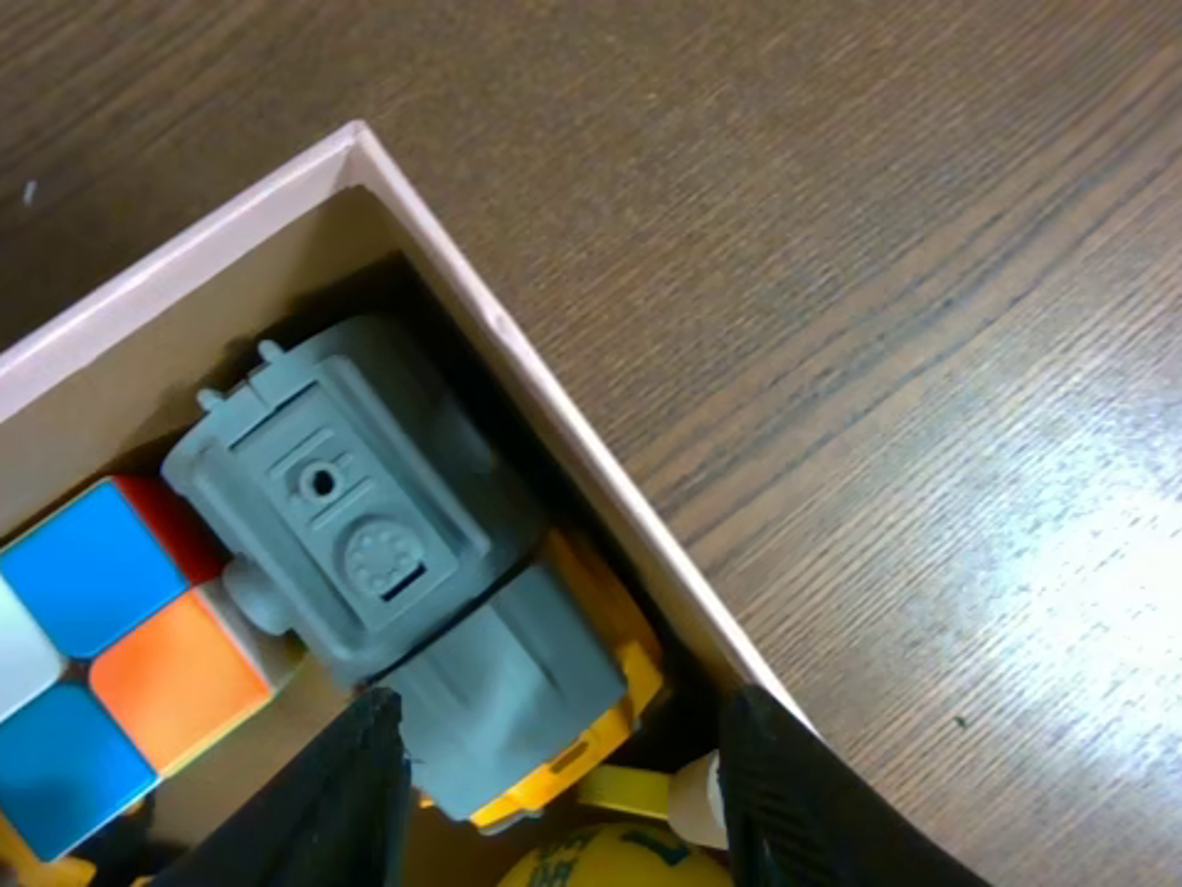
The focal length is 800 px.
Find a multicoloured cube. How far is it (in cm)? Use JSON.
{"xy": [94, 595], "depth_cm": 14.1}
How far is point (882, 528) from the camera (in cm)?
20.9
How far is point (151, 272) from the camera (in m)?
0.094
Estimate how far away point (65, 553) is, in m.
0.140
